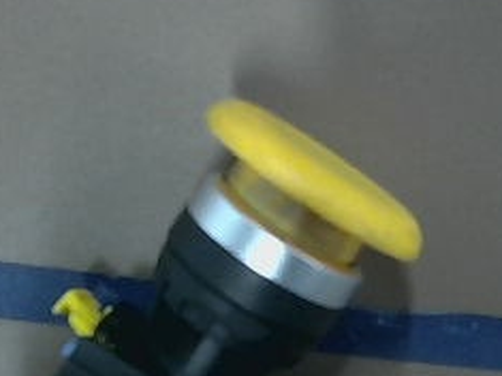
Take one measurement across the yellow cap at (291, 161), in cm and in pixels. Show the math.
Real size ~ 3.7 cm
Endpoints: (211, 108), (419, 246)
Size in the image = sqrt((419 - 211)**2 + (246 - 108)**2) = 250 px
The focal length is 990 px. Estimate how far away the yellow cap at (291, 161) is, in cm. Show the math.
Distance = focal length * real size / size in the image = 990 * 3.7 / 250 = 14.7 cm
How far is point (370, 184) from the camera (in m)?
0.160
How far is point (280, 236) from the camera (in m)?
0.145
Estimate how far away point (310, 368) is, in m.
0.179
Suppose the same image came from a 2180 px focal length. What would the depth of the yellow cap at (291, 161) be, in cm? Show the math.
Distance = focal length * real size / size in the image = 2180 * 3.7 / 250 = 32.3 cm
